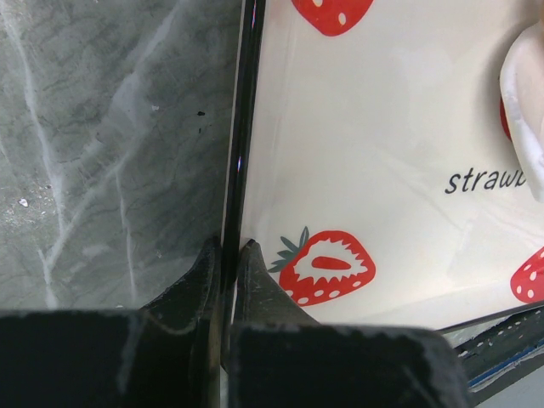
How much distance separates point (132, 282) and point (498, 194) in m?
0.20

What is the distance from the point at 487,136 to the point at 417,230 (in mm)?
57

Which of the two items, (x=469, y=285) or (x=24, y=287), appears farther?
(x=469, y=285)

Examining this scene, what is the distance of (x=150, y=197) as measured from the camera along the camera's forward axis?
131mm

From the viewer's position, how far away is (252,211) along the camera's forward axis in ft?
0.49

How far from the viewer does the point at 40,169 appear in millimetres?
110

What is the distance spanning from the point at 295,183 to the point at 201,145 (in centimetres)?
4.2

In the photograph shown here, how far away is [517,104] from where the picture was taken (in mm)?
172

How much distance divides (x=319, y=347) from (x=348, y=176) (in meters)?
0.13

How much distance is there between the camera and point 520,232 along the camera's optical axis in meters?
0.24

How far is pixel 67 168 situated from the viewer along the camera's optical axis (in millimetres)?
114

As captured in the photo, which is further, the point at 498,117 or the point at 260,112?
the point at 498,117

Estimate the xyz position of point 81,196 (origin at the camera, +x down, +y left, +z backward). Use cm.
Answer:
(-0.2, 6.4, -12.0)

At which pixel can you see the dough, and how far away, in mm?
(535, 127), 183 mm

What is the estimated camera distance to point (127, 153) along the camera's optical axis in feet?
0.39

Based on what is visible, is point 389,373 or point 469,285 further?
point 469,285

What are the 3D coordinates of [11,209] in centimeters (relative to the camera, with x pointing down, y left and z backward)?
(0.2, 8.4, -11.2)

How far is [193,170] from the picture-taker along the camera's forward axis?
13.2cm
